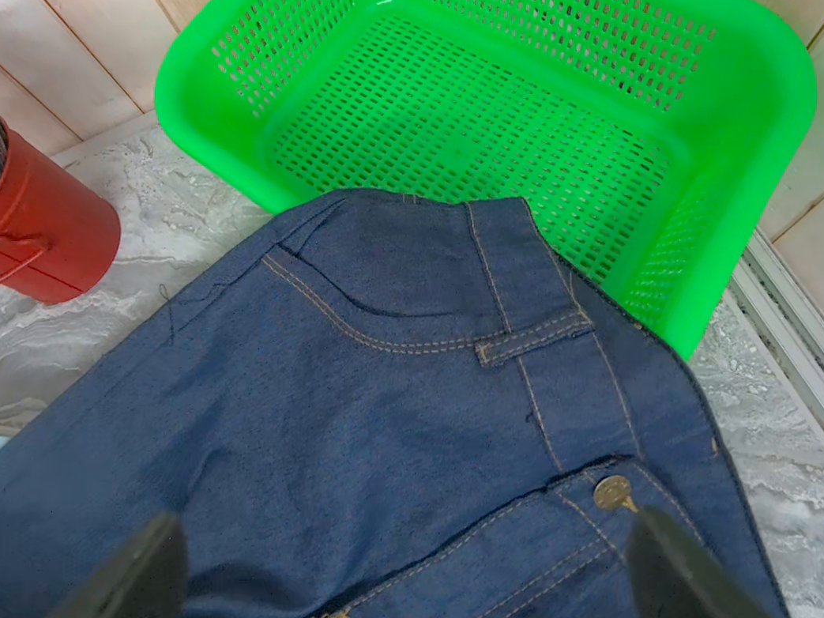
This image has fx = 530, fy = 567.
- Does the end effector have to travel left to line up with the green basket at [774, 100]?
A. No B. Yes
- A. No
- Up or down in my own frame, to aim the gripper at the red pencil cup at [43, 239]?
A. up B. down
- B. down
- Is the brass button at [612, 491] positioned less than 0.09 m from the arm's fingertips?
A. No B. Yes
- A. No
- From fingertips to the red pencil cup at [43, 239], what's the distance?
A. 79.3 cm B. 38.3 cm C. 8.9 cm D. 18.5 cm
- B. 38.3 cm
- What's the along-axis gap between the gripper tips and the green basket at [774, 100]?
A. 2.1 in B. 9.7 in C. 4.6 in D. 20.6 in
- B. 9.7 in
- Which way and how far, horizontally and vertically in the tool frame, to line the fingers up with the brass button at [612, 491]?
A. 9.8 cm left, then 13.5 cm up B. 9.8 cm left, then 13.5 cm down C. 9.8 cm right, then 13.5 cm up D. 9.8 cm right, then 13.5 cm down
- D. 9.8 cm right, then 13.5 cm down
